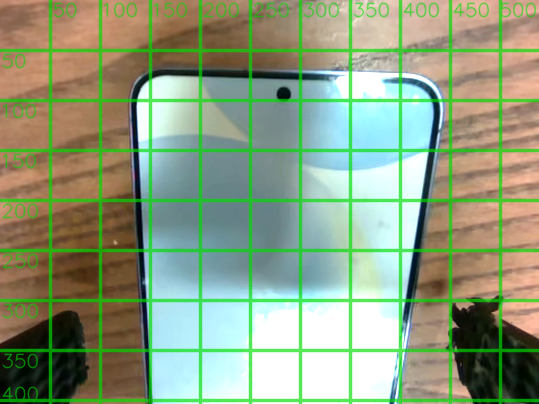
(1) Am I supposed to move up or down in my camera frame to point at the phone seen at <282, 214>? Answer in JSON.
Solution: {"estimate": "up"}
